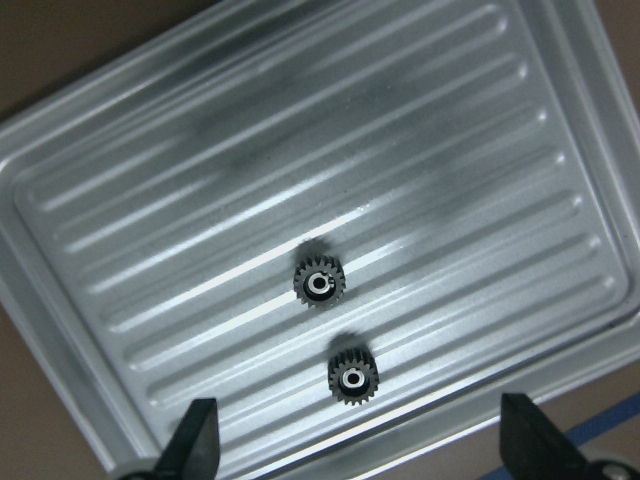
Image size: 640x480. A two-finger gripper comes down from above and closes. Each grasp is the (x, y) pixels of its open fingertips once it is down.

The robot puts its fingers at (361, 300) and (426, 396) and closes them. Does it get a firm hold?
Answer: No

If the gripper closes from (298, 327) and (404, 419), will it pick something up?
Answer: Yes

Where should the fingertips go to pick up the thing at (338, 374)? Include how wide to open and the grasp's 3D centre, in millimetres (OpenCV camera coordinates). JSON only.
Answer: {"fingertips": [[303, 379], [402, 368]], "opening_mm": 44, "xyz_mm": [13, 59, 205]}

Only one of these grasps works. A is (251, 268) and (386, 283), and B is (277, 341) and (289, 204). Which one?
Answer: A

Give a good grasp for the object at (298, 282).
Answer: [[267, 275], [370, 280]]

